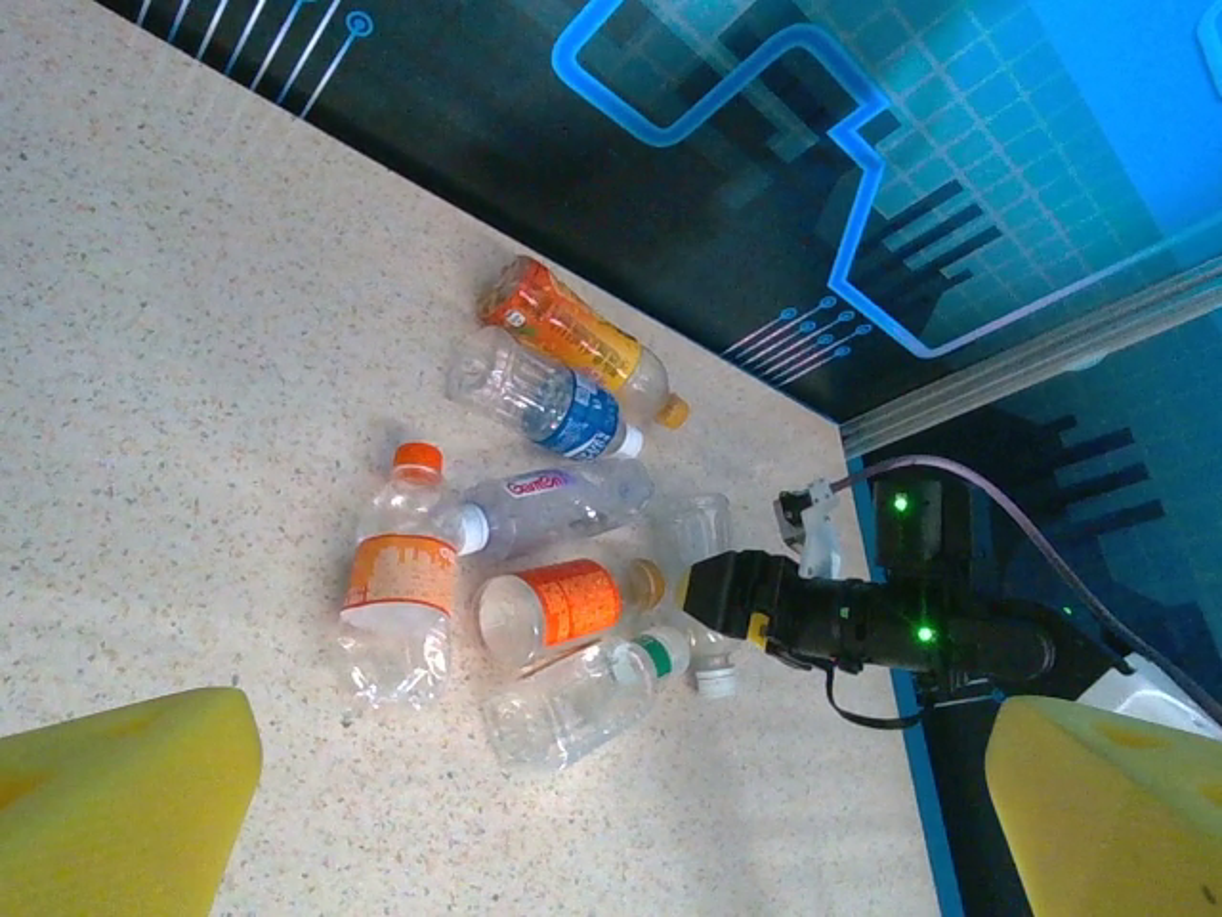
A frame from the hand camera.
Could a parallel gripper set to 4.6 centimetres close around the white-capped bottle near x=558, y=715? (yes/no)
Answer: No.
